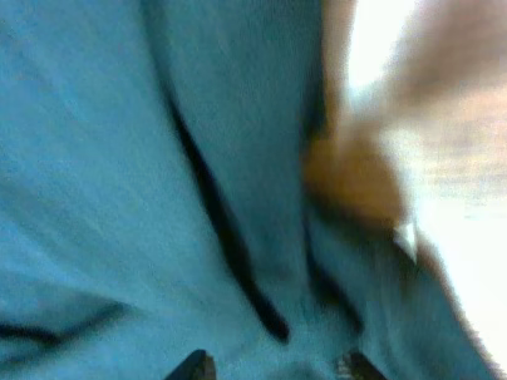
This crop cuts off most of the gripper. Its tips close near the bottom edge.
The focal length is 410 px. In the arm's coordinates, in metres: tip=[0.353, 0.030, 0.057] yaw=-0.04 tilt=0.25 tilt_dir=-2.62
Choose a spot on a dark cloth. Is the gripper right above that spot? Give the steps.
Dark cloth: at (59, 277)
Spot straight below the gripper: (312, 234)
Offset right in the image ≈ -0.113 m
Offset up in the image ≈ -0.040 m
Image right, in the arm's axes = (cos(yaw), sin(yaw)) = (cos(-0.04), sin(-0.04)) = (0.999, -0.040)
Image up, in the arm's axes = (-sin(yaw), cos(yaw)) = (0.040, 0.999)
Move = offset right · image right + offset up · image up = -0.113 · (0.999, -0.040) + (-0.040) · (0.040, 0.999) = (-0.114, -0.035) m
New position = tip + move = (0.353, 0.030) + (-0.114, -0.035) = (0.239, -0.005) m
Distance to move = √((-0.114)² + (-0.035)²) = 0.119 m
Lined up (within 0.02 m)? 0.119 ≥ 0.02, so no
